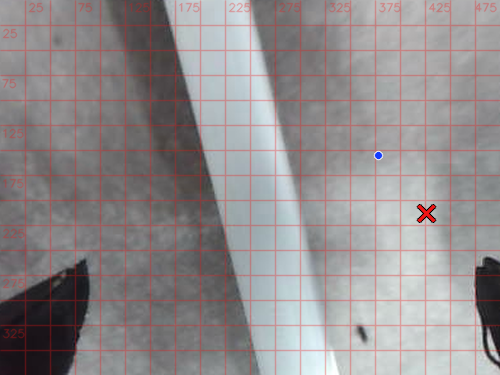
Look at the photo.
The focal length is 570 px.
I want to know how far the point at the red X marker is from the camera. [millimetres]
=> It's 151 mm away.
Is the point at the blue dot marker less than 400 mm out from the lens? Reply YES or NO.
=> YES
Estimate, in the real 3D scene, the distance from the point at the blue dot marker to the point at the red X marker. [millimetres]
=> Around 20 mm, point to point.
